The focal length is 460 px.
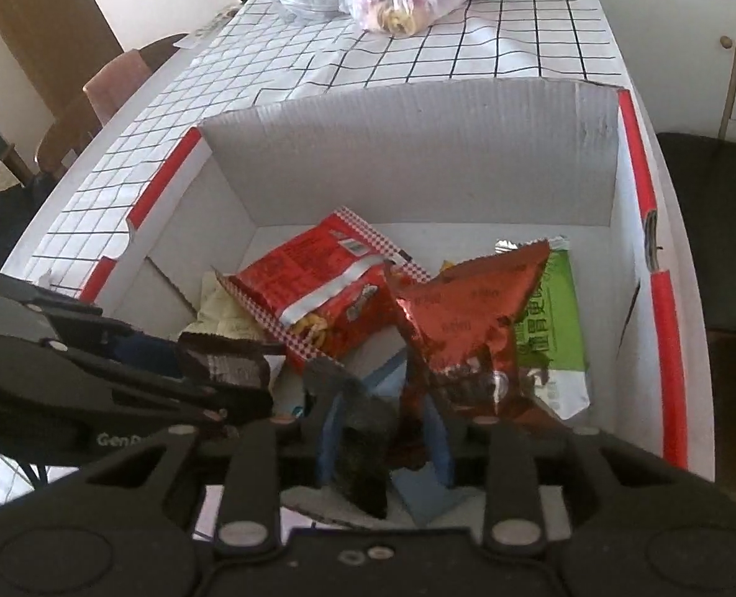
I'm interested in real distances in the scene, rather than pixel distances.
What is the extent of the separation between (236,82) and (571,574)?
0.669 metres

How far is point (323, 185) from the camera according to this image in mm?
318

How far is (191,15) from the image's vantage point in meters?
1.047

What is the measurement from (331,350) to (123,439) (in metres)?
0.146

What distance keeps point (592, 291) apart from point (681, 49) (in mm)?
660

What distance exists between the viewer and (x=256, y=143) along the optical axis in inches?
11.76

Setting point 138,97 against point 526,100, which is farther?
point 138,97

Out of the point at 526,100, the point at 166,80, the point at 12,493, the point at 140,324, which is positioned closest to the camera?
the point at 526,100

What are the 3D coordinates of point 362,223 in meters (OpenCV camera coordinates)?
(-0.004, -0.052, 0.318)

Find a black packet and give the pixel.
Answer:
[361,429]

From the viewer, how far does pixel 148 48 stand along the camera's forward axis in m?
0.845

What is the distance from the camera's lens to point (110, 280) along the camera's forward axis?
0.236m

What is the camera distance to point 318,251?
28.4 cm

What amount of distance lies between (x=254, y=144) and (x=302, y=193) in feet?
0.169

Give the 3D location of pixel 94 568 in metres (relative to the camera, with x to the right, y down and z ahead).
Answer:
(-0.035, 0.034, 0.044)

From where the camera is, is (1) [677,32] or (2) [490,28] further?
(1) [677,32]

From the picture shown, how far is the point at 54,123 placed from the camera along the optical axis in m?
0.763

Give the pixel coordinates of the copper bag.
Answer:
[467, 318]

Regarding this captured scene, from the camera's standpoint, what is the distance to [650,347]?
5.50 inches
